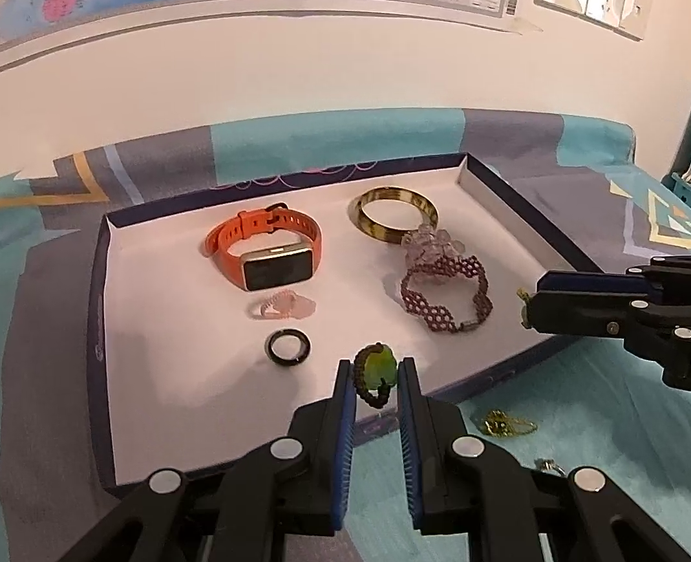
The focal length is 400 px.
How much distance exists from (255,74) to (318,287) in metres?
0.196

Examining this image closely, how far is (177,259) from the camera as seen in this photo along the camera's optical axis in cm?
24.4

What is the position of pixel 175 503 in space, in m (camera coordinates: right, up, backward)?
(-0.033, -0.043, -0.063)

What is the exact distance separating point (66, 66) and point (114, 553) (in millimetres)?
330

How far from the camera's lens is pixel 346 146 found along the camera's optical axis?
1.142ft

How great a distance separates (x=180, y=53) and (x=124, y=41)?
0.049 metres

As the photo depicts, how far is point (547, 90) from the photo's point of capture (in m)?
0.409

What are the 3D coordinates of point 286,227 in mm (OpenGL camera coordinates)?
(-41, 36, -272)

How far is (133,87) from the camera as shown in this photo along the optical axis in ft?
0.857

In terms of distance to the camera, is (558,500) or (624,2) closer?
(558,500)

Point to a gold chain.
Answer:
(507,425)

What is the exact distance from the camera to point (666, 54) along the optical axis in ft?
1.396

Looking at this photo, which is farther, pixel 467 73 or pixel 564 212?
pixel 467 73

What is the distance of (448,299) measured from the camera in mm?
238

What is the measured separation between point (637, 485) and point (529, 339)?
0.112m

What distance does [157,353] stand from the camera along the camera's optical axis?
0.194 metres

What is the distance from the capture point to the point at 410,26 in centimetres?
31.0

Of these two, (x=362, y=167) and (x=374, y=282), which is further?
(x=362, y=167)
